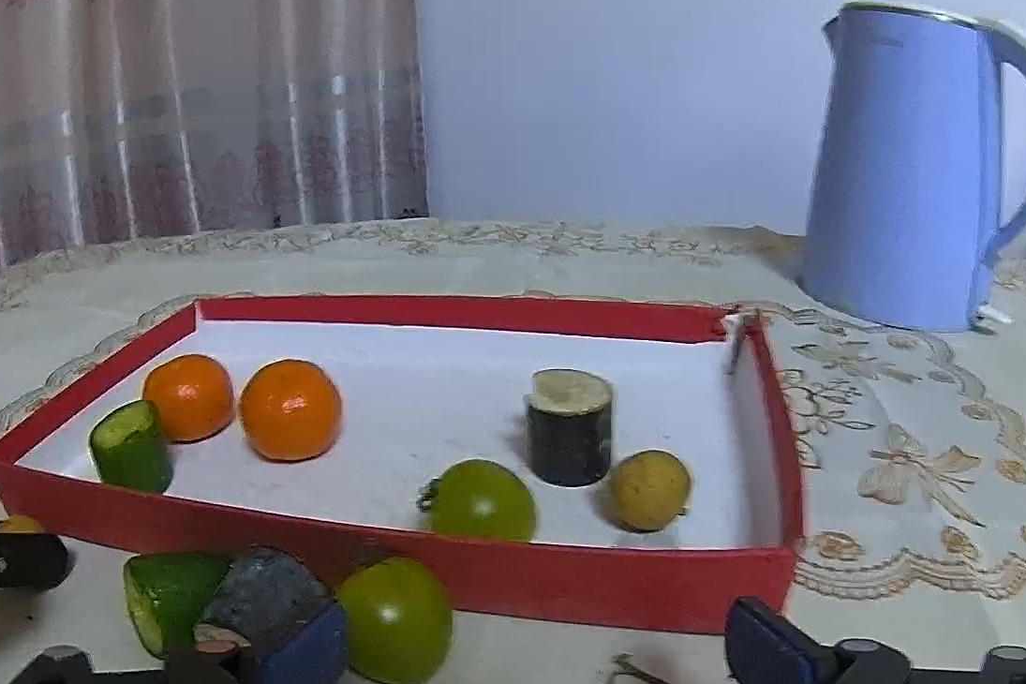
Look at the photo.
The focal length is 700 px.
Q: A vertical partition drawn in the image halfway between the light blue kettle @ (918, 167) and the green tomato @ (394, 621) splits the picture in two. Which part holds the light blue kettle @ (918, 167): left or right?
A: right
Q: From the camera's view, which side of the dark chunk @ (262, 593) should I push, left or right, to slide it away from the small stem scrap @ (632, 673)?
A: right
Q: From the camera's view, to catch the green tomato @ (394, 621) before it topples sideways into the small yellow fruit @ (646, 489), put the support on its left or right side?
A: right
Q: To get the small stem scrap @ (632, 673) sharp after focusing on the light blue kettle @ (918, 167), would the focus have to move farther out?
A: no
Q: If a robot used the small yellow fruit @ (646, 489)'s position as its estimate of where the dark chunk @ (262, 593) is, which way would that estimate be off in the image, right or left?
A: right
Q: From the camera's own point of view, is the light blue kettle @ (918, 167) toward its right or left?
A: right
